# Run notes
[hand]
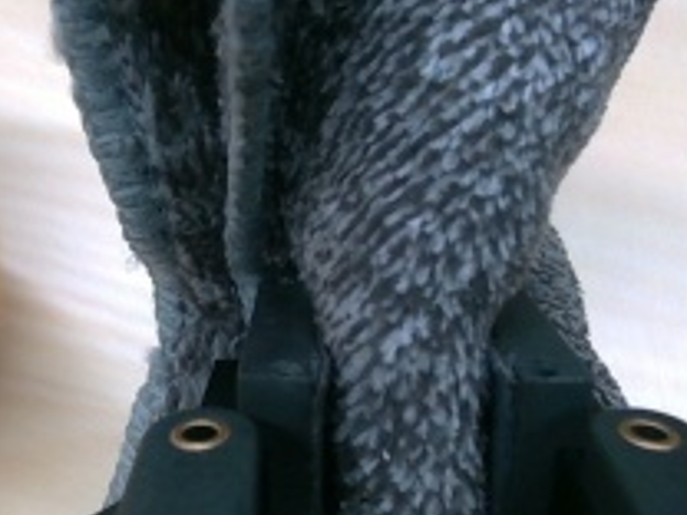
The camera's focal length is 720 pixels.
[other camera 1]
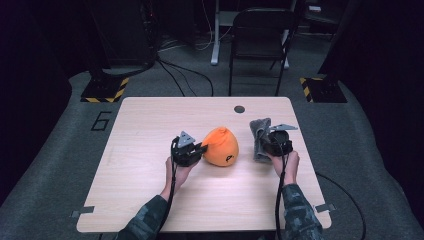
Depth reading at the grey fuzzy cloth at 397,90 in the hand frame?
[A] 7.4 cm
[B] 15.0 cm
[A] 7.4 cm
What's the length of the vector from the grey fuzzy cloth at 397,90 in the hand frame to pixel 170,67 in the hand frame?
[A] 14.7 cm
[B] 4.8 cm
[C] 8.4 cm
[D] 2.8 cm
[D] 2.8 cm
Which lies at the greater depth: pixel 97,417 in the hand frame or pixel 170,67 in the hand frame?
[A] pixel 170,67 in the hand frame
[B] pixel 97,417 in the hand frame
[B] pixel 97,417 in the hand frame
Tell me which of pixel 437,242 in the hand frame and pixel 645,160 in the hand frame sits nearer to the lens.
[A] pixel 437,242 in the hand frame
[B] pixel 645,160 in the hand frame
[A] pixel 437,242 in the hand frame
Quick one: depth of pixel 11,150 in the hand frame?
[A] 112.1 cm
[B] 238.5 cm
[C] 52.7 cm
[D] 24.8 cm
[D] 24.8 cm
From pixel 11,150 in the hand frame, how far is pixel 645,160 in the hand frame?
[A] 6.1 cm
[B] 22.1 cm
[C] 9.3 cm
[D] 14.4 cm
[B] 22.1 cm
